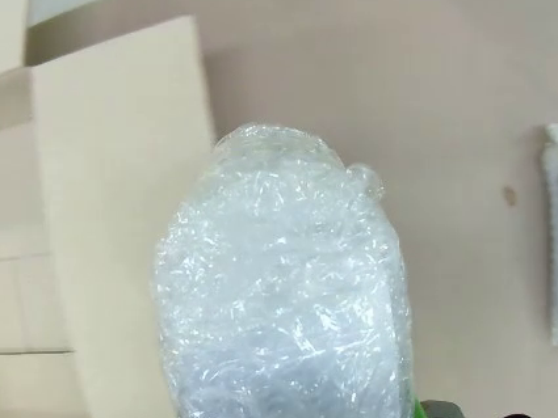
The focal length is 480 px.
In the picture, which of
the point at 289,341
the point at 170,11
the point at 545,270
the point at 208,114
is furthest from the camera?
the point at 170,11

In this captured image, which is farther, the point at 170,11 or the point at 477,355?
the point at 170,11

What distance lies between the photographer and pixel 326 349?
0.09m

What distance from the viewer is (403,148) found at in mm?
358

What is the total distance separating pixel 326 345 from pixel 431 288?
0.944ft

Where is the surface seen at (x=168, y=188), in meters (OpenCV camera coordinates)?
(-0.063, -0.013, 0.268)

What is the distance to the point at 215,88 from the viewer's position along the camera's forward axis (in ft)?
1.24

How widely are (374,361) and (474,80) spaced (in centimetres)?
31.9

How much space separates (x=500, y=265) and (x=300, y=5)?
26.3cm

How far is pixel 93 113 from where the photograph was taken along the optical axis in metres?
0.28

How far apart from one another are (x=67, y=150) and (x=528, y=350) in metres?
0.38

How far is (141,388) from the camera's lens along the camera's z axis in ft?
0.90

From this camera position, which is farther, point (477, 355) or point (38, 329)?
point (38, 329)

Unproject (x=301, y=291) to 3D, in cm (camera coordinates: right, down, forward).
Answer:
(0.4, 1.6, 9.3)

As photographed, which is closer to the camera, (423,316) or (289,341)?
(289,341)

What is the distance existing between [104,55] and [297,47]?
0.16 meters

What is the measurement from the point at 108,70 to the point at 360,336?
24.5 cm

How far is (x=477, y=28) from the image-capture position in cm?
34.7

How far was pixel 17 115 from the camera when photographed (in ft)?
1.24

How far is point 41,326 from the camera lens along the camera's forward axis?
1.303 feet

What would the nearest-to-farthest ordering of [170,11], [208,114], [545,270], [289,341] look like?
[289,341], [208,114], [545,270], [170,11]

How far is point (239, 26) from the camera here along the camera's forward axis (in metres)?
0.37

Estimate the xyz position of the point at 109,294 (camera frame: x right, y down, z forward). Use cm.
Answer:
(-10.4, 5.1, 27.6)
